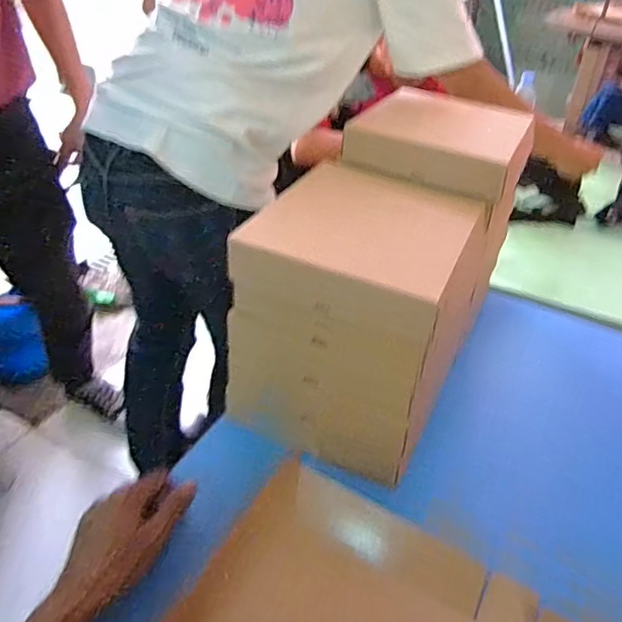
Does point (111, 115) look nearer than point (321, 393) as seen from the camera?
No

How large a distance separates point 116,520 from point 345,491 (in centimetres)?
22.2

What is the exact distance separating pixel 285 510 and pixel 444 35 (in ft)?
2.21

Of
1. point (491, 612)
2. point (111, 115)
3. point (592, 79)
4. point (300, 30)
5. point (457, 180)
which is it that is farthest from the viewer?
point (592, 79)

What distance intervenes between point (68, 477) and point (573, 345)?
1.37 metres

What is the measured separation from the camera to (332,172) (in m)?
0.68

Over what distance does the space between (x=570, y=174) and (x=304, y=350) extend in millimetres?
722

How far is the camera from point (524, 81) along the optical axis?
1291 mm

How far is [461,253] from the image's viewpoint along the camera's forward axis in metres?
0.55

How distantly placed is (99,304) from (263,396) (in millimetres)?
1733

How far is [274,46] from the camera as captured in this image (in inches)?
28.99

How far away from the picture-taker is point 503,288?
102.4 centimetres

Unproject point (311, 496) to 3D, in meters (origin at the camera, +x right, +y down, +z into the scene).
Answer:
(0.008, 0.188, 0.624)

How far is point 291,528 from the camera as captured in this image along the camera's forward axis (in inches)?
23.73

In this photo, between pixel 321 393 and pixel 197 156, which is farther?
pixel 197 156

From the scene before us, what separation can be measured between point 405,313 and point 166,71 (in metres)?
0.55

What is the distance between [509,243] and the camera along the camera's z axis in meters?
1.12

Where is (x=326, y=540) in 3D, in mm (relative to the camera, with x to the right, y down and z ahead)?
(23, 222, 600)

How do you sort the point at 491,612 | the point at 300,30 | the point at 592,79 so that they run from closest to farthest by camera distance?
the point at 491,612 → the point at 300,30 → the point at 592,79

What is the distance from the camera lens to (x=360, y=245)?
55.6 cm

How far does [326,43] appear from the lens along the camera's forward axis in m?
0.75

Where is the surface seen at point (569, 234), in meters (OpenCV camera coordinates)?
(0.583, -0.173, 1.123)
